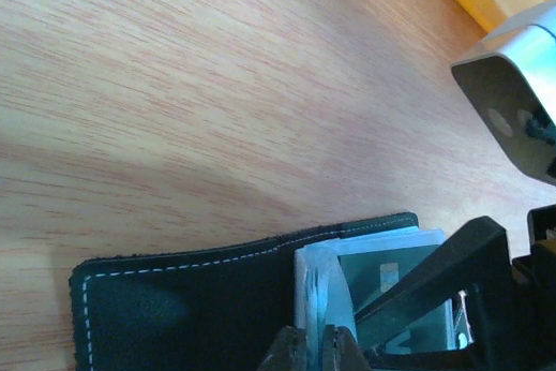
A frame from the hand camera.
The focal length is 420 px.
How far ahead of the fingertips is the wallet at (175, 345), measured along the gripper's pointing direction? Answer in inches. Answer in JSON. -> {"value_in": 0.5}
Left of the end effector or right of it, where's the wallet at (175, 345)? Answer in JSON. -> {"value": "left"}
